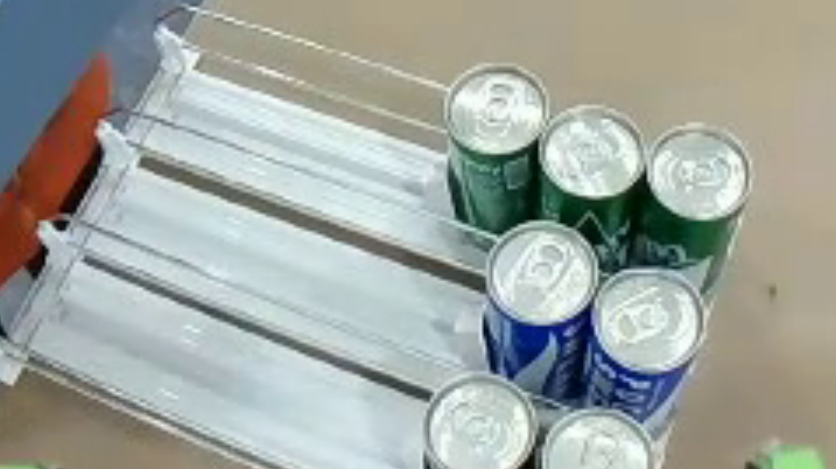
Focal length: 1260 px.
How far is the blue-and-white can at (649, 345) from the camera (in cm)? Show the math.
True size ≈ 4.8 cm
Edges: (594, 324), (691, 362)
Size in the image = √((691 − 594)² + (362 − 324)²) = 104 px
Depth = focal length × true size / size in the image = 1260 × 4.8 / 104 = 58.2 cm
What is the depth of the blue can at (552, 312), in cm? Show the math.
True size ≈ 4.7 cm
Edges: (489, 304), (590, 317)
Size in the image = √((590 − 489)² + (317 − 304)²) = 102 px
Depth = focal length × true size / size in the image = 1260 × 4.7 / 102 = 58.1 cm
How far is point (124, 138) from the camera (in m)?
0.777
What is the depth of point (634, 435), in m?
0.546
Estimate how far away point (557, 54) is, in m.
0.802
